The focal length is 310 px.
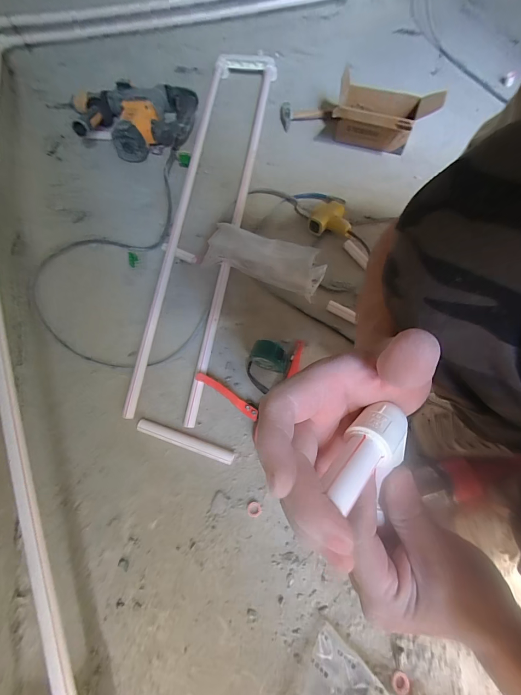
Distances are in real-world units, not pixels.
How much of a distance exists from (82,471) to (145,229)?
543 millimetres

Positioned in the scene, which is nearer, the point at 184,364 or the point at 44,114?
the point at 184,364

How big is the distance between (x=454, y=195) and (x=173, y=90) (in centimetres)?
102.6

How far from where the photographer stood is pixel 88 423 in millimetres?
552

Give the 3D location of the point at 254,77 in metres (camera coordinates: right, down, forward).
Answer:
(-0.018, -0.839, 0.975)

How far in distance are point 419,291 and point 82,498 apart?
555mm

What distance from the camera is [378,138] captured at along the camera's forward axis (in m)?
0.802

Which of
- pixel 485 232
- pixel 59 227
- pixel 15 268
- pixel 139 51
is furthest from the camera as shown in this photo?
pixel 139 51

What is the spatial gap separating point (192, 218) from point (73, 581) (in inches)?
28.29

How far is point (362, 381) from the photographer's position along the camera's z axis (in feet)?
0.629

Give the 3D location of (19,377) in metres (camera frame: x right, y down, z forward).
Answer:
(-0.418, 0.052, 0.544)

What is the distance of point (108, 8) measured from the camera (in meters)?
0.894

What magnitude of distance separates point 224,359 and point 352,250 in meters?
0.364

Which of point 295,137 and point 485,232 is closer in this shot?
point 485,232

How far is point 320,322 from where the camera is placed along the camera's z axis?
610mm

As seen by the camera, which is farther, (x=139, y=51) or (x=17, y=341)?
(x=139, y=51)

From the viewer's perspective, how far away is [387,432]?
18.7 cm

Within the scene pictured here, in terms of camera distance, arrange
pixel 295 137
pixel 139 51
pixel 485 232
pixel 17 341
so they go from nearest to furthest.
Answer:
pixel 485 232
pixel 17 341
pixel 295 137
pixel 139 51

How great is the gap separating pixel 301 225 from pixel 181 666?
0.799 m

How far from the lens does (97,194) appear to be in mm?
811

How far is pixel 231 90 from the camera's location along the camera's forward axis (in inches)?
37.68

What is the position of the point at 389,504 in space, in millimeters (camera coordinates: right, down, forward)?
(88, 107, 213)

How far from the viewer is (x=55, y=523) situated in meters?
0.473
